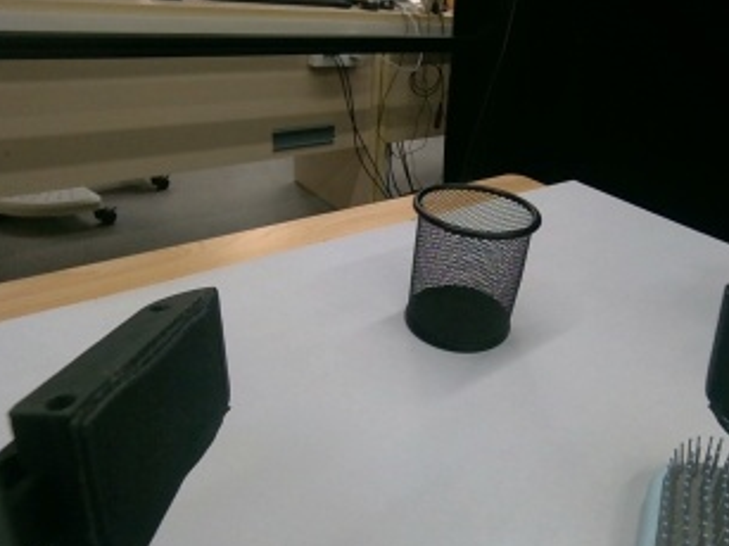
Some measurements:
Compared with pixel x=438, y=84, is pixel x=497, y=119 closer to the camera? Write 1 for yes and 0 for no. 1
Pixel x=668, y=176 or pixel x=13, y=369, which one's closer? pixel x=13, y=369
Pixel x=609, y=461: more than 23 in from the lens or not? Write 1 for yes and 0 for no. 0
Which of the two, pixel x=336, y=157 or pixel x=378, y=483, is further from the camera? pixel x=336, y=157
